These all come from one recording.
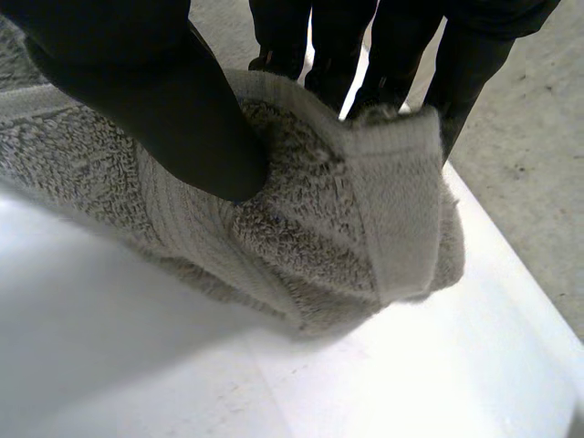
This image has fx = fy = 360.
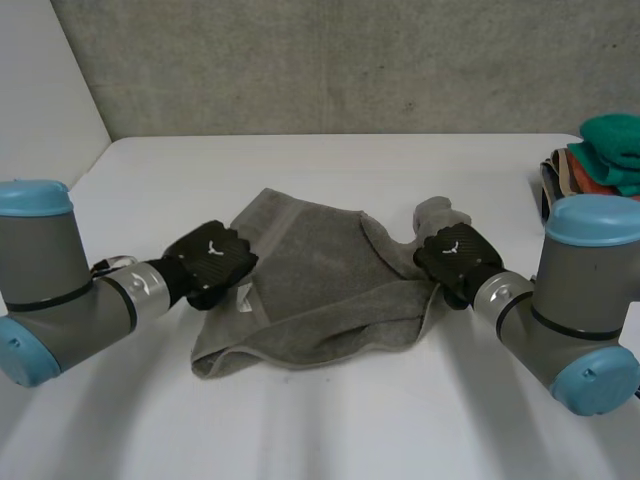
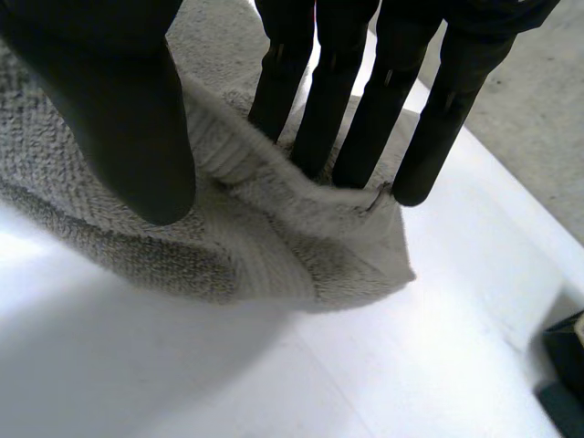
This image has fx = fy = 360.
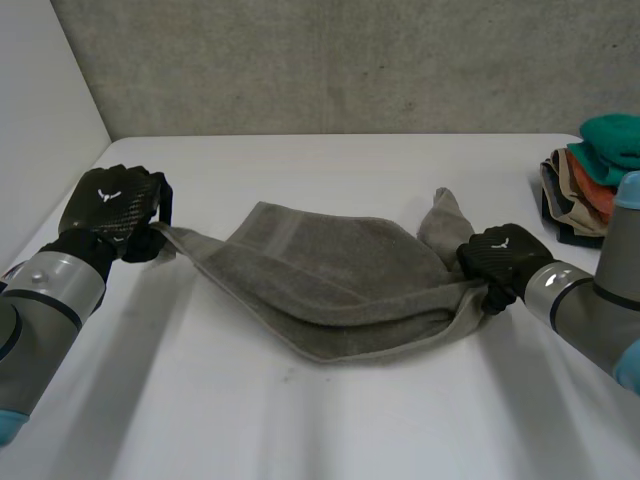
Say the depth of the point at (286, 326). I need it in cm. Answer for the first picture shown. 17.7 centimeters.
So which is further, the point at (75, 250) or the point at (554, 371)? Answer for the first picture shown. The point at (554, 371).
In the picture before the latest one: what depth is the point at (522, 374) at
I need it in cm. 25.1 centimeters.
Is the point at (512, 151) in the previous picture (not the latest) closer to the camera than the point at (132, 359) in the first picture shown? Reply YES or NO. NO.
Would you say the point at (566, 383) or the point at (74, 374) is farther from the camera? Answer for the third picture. The point at (566, 383).
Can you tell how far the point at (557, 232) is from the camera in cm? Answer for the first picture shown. 52.5 centimeters.
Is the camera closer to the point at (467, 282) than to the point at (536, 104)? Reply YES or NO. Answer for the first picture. YES.
